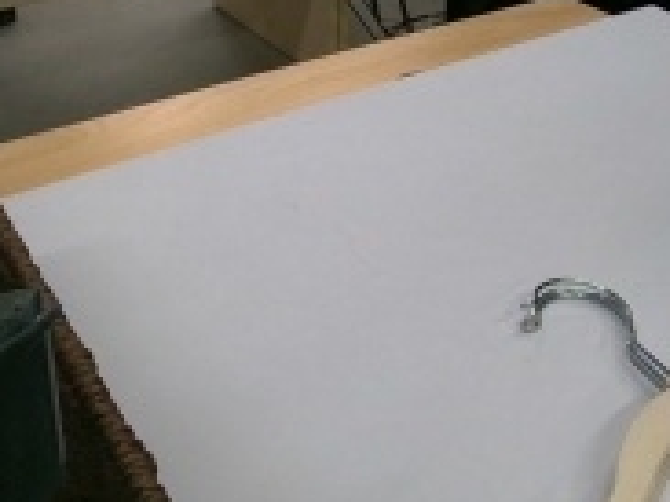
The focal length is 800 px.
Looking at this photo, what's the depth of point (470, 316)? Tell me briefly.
382 millimetres, roughly.
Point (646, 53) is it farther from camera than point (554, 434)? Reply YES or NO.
YES
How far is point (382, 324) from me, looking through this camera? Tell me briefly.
Looks like 377 millimetres.
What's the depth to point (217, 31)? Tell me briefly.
2106 millimetres, roughly.
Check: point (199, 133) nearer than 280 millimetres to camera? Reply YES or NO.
NO
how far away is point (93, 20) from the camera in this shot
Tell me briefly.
Roughly 2139 millimetres.
